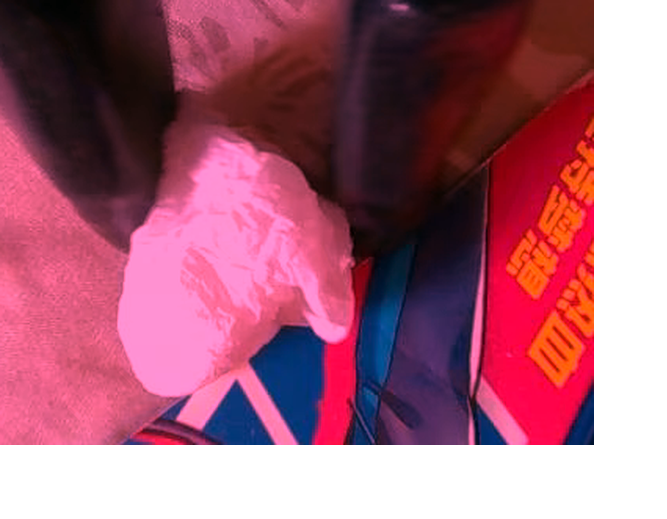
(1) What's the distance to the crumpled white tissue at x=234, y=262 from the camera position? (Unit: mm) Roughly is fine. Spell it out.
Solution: seventy-nine millimetres
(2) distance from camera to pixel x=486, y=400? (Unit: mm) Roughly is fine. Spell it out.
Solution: eighty-two millimetres
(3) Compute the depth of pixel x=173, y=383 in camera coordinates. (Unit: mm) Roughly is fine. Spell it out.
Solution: eighty-nine millimetres
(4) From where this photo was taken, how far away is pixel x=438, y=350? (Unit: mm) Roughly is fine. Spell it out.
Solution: eighty-five millimetres
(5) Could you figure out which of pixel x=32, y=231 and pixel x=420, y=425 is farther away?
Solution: pixel x=32, y=231
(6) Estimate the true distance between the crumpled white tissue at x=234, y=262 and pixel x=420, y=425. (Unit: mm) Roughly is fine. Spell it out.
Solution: thirty-two millimetres
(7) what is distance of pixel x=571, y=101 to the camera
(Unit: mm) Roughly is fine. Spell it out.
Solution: eighty-four millimetres
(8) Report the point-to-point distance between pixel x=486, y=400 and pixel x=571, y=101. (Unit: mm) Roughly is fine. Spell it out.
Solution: forty-one millimetres
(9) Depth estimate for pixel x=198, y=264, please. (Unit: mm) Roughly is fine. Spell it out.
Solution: seventy-nine millimetres
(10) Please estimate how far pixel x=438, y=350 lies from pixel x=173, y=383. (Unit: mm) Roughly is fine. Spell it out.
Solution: thirty-six millimetres
